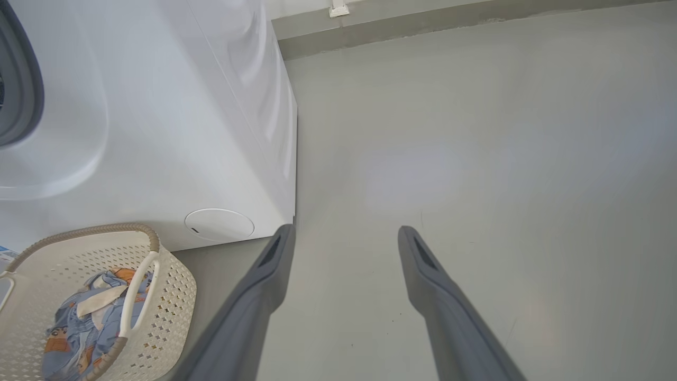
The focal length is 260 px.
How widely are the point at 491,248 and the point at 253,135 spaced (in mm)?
384

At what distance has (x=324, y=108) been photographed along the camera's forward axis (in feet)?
2.34

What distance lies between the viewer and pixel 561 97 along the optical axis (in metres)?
0.58

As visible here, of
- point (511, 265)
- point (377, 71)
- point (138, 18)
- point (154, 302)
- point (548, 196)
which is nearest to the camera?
point (138, 18)

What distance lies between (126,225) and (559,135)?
0.79m

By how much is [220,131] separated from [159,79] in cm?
6.9

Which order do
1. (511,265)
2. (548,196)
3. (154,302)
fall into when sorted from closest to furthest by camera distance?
(154,302) → (511,265) → (548,196)

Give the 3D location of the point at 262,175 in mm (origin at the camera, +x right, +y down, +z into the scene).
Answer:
(-99, -17, 348)

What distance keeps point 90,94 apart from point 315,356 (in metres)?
0.39

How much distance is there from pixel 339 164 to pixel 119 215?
38.9 centimetres

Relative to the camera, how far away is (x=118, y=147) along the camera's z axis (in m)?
0.28

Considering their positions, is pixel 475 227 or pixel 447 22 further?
pixel 447 22

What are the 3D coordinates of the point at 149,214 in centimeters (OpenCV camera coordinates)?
(-27.3, 3.6, 37.5)

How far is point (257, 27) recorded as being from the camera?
0.43 metres

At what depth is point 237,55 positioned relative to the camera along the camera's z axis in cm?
32.2

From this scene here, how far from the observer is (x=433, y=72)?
2.408 ft

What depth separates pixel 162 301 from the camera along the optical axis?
341 mm

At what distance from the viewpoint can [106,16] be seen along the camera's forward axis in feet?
0.60

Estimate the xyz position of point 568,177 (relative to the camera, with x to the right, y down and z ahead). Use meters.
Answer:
(0.409, -0.020, 0.448)

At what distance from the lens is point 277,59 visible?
543 mm

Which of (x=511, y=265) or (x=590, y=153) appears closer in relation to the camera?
(x=511, y=265)

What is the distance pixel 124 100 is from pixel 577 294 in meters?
0.57

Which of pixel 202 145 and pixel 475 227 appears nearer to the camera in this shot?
pixel 202 145
